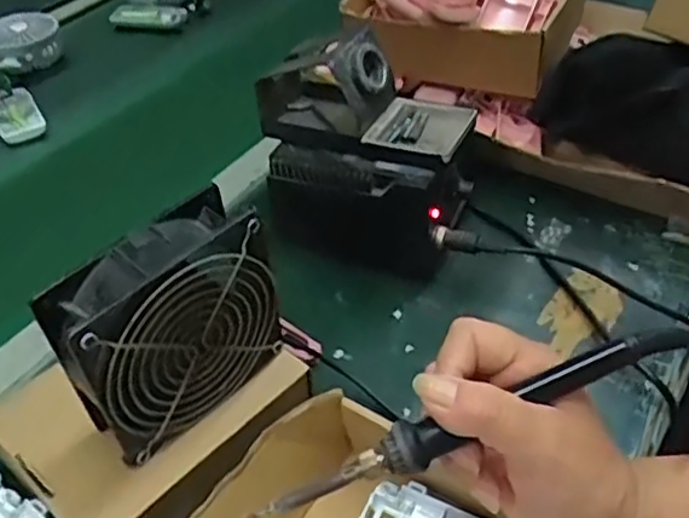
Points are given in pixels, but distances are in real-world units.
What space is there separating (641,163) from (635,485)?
44.9 centimetres

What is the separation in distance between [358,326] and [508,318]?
0.389 ft

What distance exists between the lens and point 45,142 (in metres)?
0.792

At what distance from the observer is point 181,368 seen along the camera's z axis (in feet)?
1.335

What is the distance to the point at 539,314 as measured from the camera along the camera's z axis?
22.46 inches

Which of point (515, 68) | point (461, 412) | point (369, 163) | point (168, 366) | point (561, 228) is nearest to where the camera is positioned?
point (461, 412)

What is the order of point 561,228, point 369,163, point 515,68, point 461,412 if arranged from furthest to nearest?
point 515,68, point 561,228, point 369,163, point 461,412

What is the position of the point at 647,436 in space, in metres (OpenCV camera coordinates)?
(0.201, 0.118, 0.486)

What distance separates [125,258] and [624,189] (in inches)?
17.21

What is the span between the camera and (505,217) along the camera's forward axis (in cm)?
63.5

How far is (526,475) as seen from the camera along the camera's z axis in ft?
1.029

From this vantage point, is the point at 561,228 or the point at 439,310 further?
the point at 561,228

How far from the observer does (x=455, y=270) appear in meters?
0.573

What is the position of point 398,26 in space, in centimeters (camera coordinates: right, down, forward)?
(5.4, -23.2, 73.0)

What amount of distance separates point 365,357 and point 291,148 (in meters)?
0.182

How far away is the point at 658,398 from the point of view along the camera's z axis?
1.629 feet

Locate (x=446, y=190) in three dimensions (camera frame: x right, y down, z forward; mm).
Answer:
(80, -54, 576)

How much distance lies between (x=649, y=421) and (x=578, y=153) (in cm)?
31.0

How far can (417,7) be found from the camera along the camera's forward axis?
0.709 metres

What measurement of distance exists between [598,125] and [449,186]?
0.185 metres

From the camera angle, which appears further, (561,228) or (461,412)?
(561,228)

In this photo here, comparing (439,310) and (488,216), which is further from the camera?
(488,216)

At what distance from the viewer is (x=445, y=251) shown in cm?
57.3
